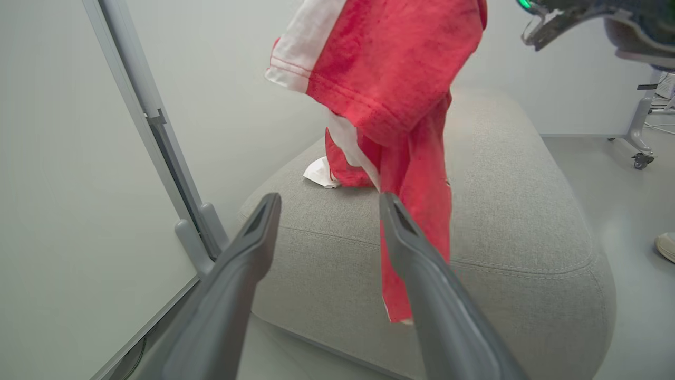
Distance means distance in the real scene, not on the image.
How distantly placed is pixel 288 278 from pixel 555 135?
4.396 ft

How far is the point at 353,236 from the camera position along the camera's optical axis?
0.34 metres

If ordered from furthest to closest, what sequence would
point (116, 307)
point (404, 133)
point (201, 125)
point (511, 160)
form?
point (201, 125) > point (116, 307) > point (511, 160) > point (404, 133)

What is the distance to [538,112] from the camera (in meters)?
1.09

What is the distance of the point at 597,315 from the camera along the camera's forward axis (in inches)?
9.68

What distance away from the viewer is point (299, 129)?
3.513ft

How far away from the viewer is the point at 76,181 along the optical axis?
0.44 meters

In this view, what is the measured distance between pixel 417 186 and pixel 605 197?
100.8 cm

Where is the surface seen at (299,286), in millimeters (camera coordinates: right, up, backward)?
(-58, -156, -387)

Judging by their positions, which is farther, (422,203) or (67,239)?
(67,239)

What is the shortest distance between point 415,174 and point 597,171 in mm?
1168

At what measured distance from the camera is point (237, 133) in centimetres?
77.1

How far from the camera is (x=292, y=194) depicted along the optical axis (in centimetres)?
43.9

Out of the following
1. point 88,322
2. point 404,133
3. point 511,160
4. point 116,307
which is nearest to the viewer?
point 404,133

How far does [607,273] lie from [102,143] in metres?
0.78

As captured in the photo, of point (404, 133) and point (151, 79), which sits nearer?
point (404, 133)

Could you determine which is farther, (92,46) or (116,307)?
(116,307)

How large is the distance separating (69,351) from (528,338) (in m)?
0.72

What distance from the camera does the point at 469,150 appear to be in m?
0.45

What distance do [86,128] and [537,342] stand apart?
73.4 cm

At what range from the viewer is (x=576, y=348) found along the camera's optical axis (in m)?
0.25

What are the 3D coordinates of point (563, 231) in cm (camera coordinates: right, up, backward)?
(25.5, -5.5, -28.4)

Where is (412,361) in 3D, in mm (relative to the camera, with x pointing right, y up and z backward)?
(102, -246, -350)
